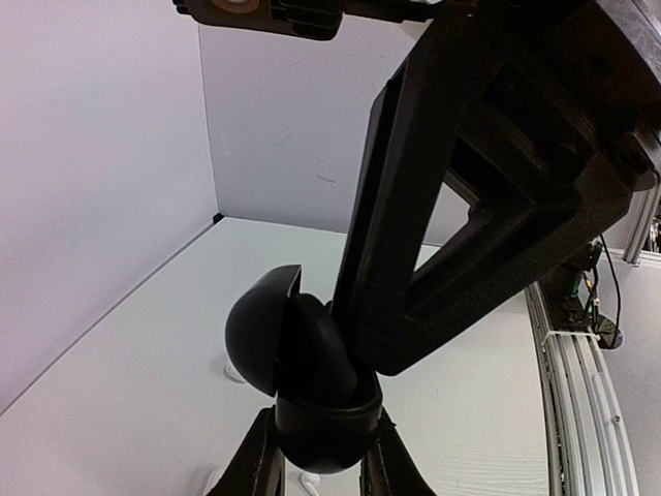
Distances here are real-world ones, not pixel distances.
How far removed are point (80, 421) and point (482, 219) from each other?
1.673 feet

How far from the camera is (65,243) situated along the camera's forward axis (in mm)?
478

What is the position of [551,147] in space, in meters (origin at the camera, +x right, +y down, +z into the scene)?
(0.053, -0.022, 0.067)

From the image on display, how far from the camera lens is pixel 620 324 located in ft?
1.48

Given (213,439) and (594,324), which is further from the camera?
(594,324)

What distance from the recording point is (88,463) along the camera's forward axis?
299 millimetres

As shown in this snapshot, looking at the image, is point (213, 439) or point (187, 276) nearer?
point (213, 439)

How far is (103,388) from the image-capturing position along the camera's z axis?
404mm

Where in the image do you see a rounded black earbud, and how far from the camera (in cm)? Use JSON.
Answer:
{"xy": [325, 357], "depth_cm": 7.4}

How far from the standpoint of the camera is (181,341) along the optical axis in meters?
0.49

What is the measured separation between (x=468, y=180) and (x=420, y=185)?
0.123 feet

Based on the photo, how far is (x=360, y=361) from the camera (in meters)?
0.08

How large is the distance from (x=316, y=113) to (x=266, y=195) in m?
0.24

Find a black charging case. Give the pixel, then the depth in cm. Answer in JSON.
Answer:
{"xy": [310, 413], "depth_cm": 7.0}

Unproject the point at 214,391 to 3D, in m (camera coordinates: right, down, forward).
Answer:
(-0.139, 0.194, 0.416)

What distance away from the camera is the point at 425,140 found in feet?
0.22

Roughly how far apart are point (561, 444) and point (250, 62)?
87.8cm

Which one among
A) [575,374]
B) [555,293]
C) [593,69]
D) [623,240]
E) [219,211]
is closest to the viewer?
[593,69]

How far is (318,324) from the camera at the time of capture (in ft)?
0.26
